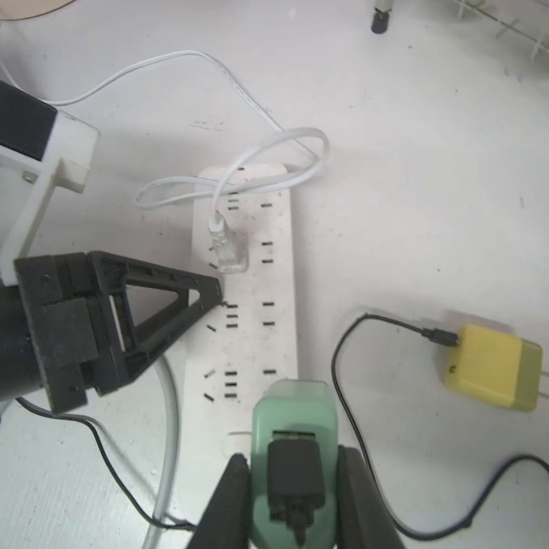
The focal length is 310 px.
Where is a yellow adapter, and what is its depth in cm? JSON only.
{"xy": [492, 373], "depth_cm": 18.5}
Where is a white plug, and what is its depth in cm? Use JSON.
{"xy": [229, 254], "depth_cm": 22.2}
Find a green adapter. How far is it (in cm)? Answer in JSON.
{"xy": [290, 413], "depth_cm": 8.3}
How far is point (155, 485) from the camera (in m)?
0.207
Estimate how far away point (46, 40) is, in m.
0.347
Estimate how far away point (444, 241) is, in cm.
23.7
